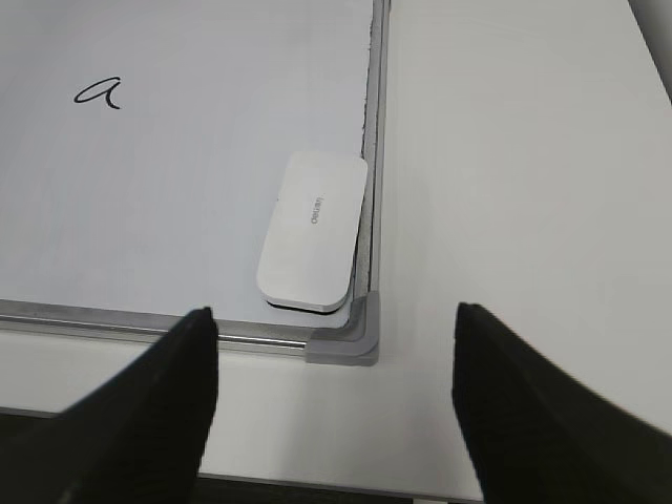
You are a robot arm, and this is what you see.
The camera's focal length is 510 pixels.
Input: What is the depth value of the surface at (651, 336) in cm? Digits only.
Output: 34.6
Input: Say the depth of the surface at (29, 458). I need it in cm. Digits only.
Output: 6.6
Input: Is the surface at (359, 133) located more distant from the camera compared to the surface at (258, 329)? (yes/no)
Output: yes
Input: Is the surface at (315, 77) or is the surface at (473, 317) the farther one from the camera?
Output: surface at (315, 77)
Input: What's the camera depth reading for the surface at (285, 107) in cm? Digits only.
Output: 45.8
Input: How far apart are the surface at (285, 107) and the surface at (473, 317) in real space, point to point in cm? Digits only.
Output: 38.0
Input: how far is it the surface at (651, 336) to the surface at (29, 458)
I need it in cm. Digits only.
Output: 37.6
